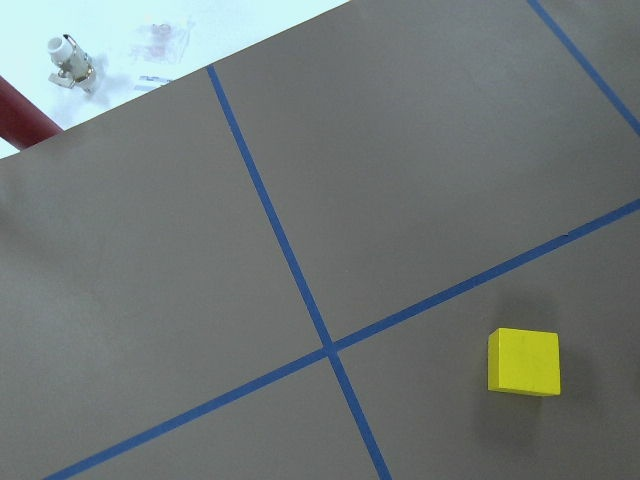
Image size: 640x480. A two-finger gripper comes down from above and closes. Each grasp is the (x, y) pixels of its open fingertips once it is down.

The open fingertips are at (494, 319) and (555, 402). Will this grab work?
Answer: Yes

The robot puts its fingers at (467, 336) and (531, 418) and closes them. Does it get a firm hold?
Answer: No

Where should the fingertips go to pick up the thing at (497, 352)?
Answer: [[512, 403], [515, 324]]

